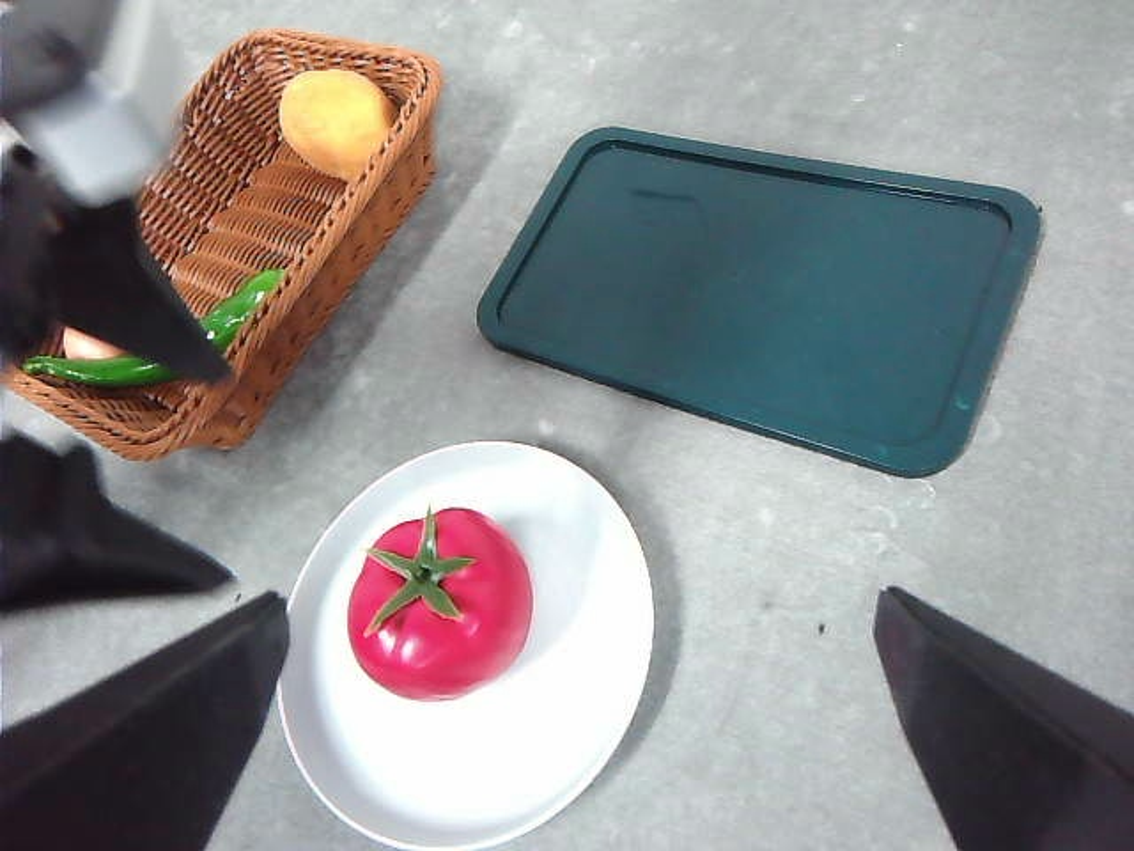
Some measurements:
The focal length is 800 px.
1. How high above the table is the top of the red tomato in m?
0.071 meters
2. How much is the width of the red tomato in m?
0.077 meters
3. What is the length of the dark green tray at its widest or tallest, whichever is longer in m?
0.267 meters
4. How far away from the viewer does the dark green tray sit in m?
0.401 meters
